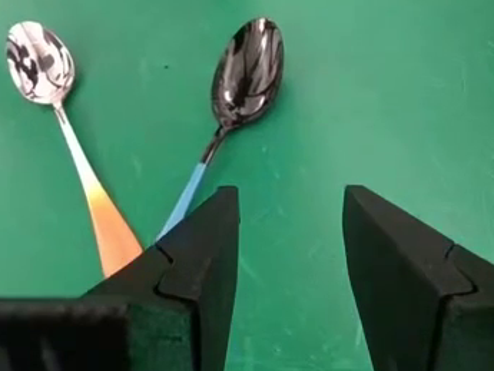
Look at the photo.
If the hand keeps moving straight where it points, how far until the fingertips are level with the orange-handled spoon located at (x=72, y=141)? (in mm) 168 mm
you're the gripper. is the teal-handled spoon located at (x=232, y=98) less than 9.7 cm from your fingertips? no
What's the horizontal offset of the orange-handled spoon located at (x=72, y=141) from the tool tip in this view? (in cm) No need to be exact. left 11 cm
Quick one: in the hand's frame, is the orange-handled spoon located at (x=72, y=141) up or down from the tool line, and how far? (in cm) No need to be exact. down 5 cm
